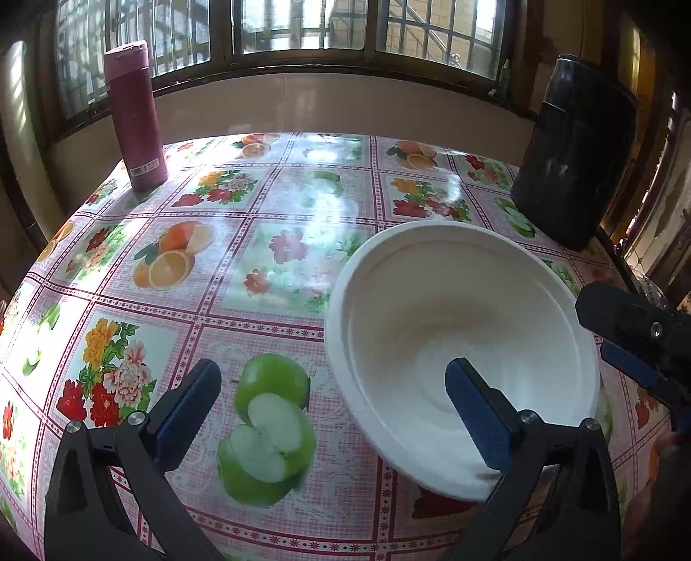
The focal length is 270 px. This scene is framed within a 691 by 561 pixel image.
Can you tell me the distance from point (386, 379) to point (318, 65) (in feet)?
3.393

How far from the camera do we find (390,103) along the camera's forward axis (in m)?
0.817

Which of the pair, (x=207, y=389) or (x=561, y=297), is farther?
(x=561, y=297)

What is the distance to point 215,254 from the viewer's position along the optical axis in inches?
7.99

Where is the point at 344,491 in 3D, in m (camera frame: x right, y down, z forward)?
(0.006, 0.099, 0.098)

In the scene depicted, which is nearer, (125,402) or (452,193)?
(125,402)

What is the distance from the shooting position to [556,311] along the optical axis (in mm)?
116

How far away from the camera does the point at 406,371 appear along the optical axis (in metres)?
0.142

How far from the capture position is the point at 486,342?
0.495ft

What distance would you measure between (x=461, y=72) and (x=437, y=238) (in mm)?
1138

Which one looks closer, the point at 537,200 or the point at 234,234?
the point at 234,234

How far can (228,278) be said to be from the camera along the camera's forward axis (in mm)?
185

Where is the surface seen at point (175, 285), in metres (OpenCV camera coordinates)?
(-0.120, 0.002, 0.179)

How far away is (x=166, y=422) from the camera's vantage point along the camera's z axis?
0.206 feet

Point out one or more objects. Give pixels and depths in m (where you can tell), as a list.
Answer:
- tall pink bottle [136,117]: 0.215 m
- large black cylinder container [575,151]
- fruit-print tablecloth [277,268]: 0.194 m
- white bowl [458,319]: 0.159 m

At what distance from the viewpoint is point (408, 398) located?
0.430ft

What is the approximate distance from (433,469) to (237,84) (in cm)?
114.6

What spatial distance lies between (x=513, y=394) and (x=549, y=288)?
67mm
